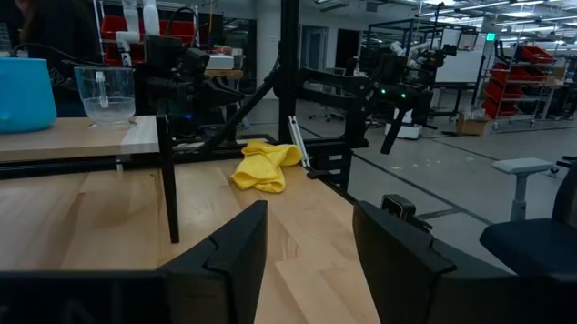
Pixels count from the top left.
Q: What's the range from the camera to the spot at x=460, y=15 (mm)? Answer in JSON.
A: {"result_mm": 4470}
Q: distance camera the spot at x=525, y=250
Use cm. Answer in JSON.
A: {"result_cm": 104.4}
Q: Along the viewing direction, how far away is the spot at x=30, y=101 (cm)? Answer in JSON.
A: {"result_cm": 41.8}
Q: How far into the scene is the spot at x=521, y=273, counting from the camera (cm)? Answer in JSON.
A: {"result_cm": 101.8}
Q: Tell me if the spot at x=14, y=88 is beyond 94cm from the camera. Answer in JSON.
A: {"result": false}
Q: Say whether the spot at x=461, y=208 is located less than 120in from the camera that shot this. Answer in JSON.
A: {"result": true}
